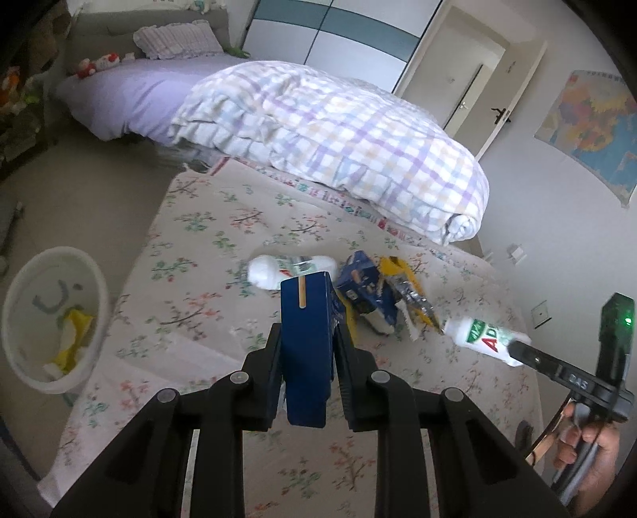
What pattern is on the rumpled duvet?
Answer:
Checked plaid
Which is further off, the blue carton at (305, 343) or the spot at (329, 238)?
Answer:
spot at (329, 238)
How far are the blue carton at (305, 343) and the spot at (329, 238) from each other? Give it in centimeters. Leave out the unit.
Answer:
29.6
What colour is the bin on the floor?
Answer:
White
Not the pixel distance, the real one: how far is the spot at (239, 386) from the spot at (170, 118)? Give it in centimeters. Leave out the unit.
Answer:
71.7
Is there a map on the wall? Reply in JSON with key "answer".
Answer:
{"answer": "yes"}
